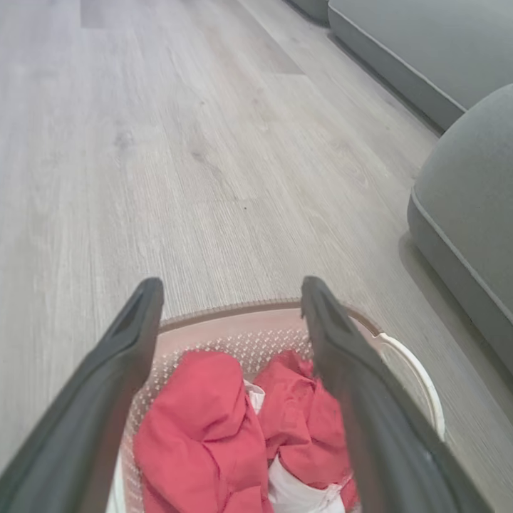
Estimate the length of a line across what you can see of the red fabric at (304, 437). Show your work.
Real span ≈ 14.9 cm
Opposite edges: (288, 350), (313, 486)
Span in the image = √((313 − 288)² + (486 − 350)²) = 138 px
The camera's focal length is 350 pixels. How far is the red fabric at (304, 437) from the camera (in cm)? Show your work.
Distance from the camera = focal length × real span / span in the image = 350 × 14.9 / 138 = 37.8 cm
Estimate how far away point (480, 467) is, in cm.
46.1
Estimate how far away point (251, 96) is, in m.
1.074
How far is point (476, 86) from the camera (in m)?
0.927
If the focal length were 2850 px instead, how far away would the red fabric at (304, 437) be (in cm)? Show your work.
Distance from the camera = focal length × real span / span in the image = 2850 × 14.9 / 138 = 307.7 cm
